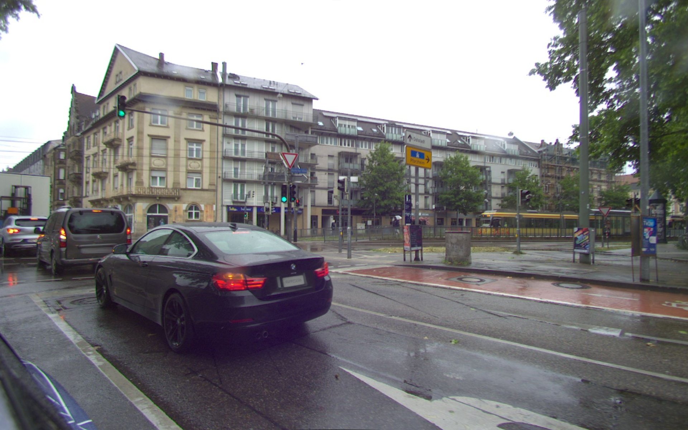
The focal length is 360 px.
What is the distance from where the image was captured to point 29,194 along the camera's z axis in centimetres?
1941

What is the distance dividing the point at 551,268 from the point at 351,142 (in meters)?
48.8

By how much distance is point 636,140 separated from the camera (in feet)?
70.8

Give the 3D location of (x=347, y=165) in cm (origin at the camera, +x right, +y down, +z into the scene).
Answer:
(130, -725, 5507)

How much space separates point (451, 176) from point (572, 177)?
108 feet

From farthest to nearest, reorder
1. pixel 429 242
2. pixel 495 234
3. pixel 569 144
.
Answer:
1. pixel 495 234
2. pixel 429 242
3. pixel 569 144

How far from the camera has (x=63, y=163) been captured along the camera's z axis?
210ft

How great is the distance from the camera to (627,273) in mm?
10212

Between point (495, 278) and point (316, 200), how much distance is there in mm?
45382

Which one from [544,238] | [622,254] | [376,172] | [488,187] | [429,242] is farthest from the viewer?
[488,187]

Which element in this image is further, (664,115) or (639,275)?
(664,115)

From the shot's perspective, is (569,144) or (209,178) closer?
(569,144)

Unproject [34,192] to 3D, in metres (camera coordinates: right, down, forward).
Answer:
(-16.67, -1.15, 19.60)

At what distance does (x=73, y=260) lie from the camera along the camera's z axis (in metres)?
9.13

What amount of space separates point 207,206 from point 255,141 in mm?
10226

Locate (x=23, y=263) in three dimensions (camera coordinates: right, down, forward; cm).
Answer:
(-1251, 194, 1419)

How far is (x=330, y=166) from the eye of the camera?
5565cm

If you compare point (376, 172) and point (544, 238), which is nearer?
point (544, 238)

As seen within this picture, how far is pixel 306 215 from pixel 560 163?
5832 centimetres

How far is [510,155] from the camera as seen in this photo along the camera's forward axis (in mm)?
71275

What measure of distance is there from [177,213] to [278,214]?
12554 mm

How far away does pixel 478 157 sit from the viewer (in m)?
68.3

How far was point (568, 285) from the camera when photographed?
344 inches
